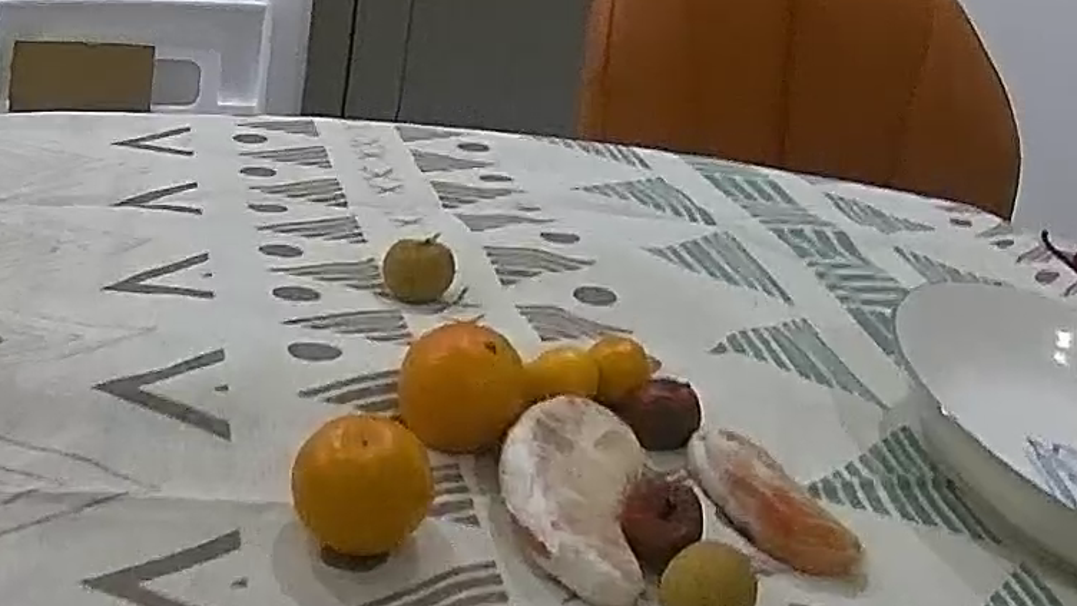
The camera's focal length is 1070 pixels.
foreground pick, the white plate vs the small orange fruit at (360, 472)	The small orange fruit.
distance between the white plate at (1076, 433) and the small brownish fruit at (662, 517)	9.6 inches.
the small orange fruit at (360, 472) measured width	1.5 inches.
